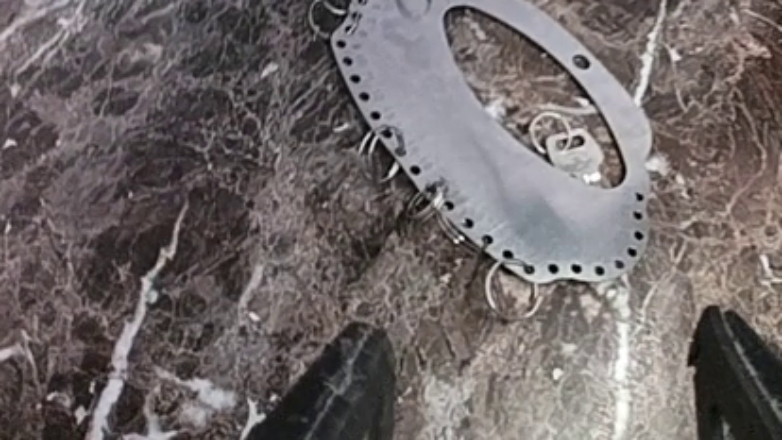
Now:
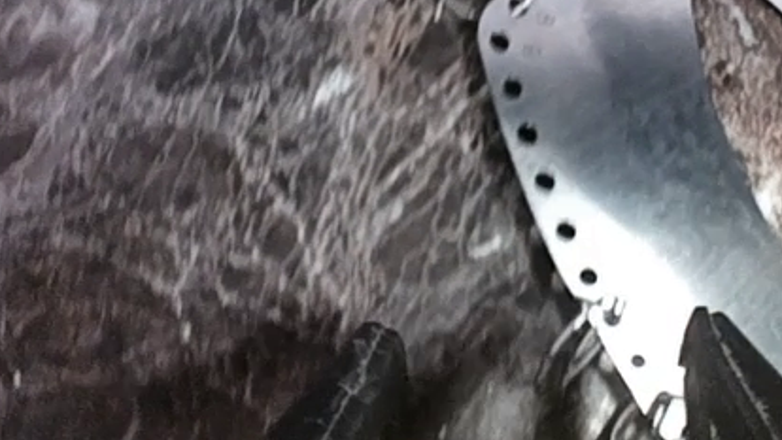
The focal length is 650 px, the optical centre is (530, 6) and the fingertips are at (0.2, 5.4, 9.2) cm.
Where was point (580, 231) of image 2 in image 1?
[382, 115]
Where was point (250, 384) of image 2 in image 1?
[238, 184]
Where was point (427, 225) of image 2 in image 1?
[313, 119]
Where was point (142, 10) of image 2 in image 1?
[182, 47]
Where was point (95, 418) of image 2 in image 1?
[168, 206]
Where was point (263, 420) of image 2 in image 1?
[244, 199]
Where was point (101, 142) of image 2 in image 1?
[169, 97]
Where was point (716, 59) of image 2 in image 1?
[461, 47]
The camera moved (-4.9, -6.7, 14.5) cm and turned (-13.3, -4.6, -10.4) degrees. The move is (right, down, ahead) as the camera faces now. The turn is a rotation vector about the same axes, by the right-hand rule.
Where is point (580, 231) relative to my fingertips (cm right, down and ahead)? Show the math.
In image 1: (382, 115)
Lens distortion: small
With the camera's turn undone = (382, 115) rotated by (13.3, 4.6, 10.4) degrees = (434, -60)
Shift in y = -60 − 231 = -291 px
Pixels from centre = -60 − 6 = -66 px
Depth = (focal length × move down − pixels from centre × move ahead) ÷ shift = (650 × (-6.7) − (-66) × 14.5) ÷ (-291) = (-4355 − (-957)) ÷ (-291) = -3398 ÷ (-291) = 11.7 cm
Right of the camera ≈ 1.0 cm
Down from the camera ≈ 4.2 cm
Offset = (right, down, depth) − fingertips = (1.0, 4.2, 11.7) − (0.2, 5.4, 9.2) = (0.8, -1.2, 2.5) cm
Would closing now pinch that exact spot? no
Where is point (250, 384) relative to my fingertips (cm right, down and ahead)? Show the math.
In image 1: (238, 184)
Lens distortion: too large to triangulate
Depth ≈ 8.6 cm
Right of the camera ≈ -4.5 cm
Down from the camera ≈ 6.1 cm
Offset = (right, down, depth) − fingertips = (-4.5, 6.1, 8.6) − (0.2, 5.4, 9.2) = (-4.7, 0.7, -0.6) cm
Would closing now pinch that exact spot? maybe
